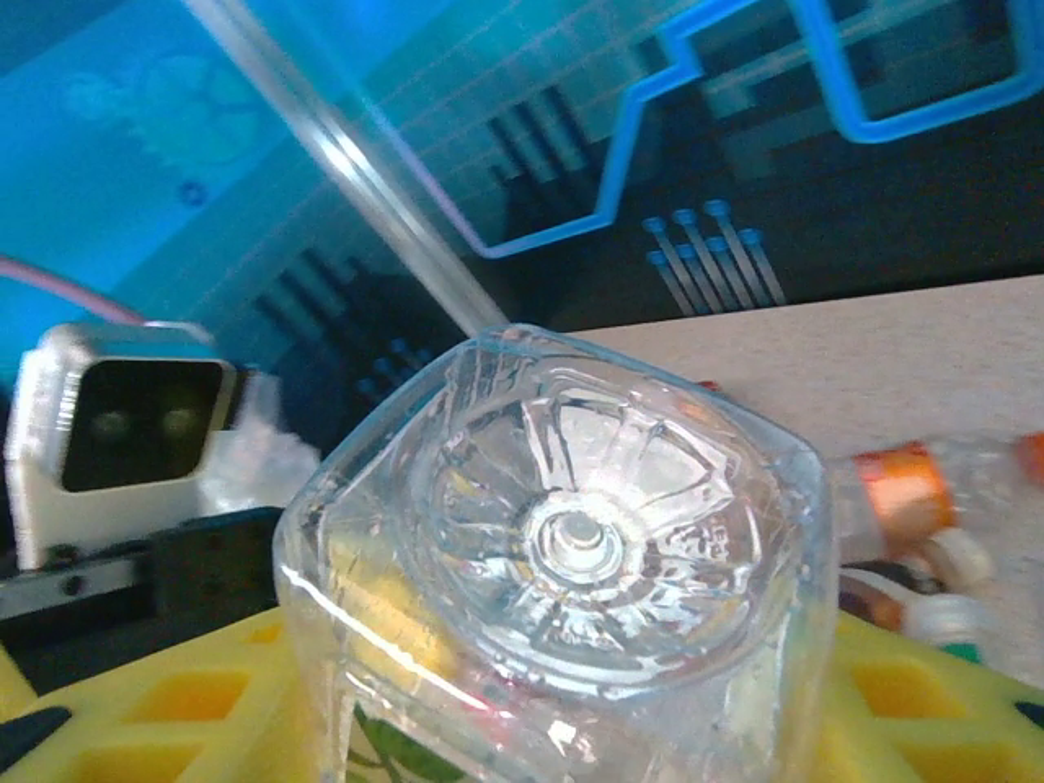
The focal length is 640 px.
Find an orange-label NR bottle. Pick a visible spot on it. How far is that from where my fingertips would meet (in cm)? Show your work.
Where the fingertips would meet: pixel (533, 635), depth ≈ 9.3 cm
Orange-label NR bottle: pixel (907, 490), depth ≈ 38.1 cm
Forward = object depth - fingertip depth = 38.1 - 9.3 = 28.8 cm
Right of the fingertips ≈ 22.9 cm
Down from the fingertips ≈ 2.1 cm
Distance = √(forward² + right² + down²) = √(28.8² + 22.9² + 2.1²) = 36.9 cm
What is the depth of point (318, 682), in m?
0.072
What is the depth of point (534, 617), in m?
0.073
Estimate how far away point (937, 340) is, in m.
0.505
